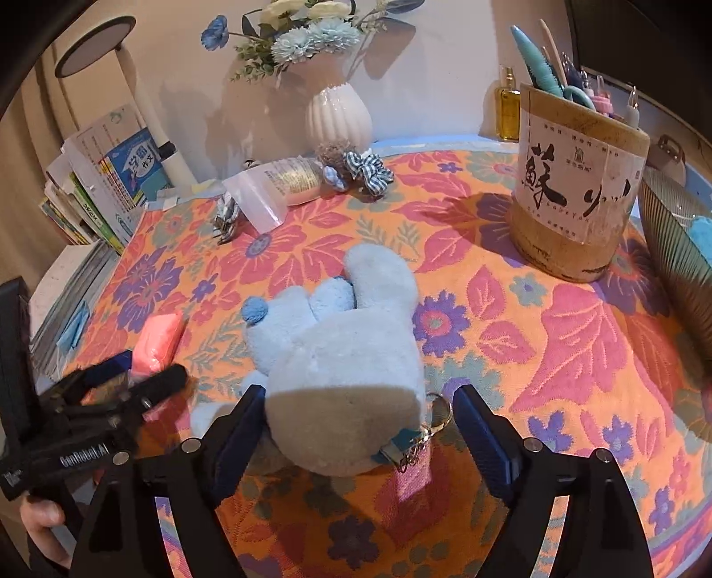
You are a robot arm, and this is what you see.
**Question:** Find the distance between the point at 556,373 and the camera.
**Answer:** 12.0 centimetres.

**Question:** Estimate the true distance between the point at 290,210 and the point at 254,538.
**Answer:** 29.5 centimetres.

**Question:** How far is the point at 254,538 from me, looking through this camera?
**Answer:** 9.9 centimetres.

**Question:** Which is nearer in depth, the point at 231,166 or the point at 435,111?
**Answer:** The point at 435,111.

